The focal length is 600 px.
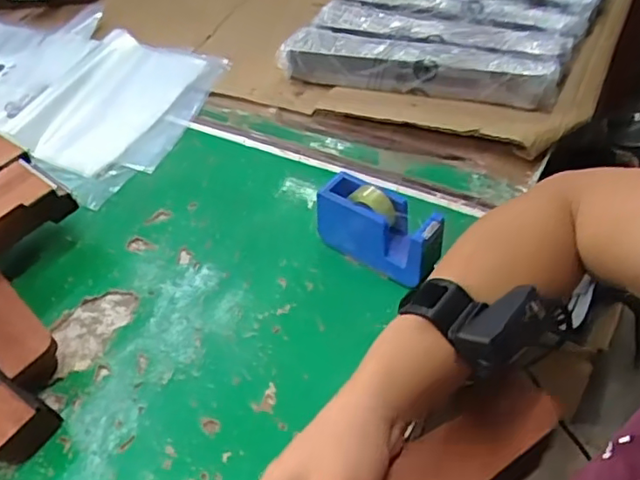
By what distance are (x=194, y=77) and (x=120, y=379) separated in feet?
1.655

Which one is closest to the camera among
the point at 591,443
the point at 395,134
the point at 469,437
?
the point at 469,437

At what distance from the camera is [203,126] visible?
2.786 ft

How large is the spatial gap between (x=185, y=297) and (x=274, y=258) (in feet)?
0.345

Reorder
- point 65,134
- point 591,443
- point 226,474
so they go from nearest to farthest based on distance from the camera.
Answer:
1. point 226,474
2. point 65,134
3. point 591,443

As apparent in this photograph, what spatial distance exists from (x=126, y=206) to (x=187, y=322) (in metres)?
0.213

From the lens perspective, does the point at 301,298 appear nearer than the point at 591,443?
Yes

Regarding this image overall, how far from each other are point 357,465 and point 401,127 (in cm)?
51.4

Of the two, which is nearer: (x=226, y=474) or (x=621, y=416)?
(x=226, y=474)

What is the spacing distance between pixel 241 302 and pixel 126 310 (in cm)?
12.5

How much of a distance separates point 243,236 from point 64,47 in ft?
1.894

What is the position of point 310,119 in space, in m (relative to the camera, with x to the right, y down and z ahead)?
(-0.013, -0.168, 0.828)

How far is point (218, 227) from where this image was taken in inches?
27.91

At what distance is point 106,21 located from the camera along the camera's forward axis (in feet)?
4.129

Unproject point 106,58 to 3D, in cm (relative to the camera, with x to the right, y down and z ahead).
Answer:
(-33.9, -28.9, 94.7)

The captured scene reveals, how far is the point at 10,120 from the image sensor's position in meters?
0.885

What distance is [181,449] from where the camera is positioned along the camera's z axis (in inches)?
20.67

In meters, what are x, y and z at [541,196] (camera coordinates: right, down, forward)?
(0.162, -0.032, 0.435)

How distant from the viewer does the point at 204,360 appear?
0.587 m

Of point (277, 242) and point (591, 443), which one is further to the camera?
point (591, 443)

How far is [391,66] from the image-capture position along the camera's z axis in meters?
0.807

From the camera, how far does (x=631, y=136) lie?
1.418m

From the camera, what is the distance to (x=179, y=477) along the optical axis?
508mm
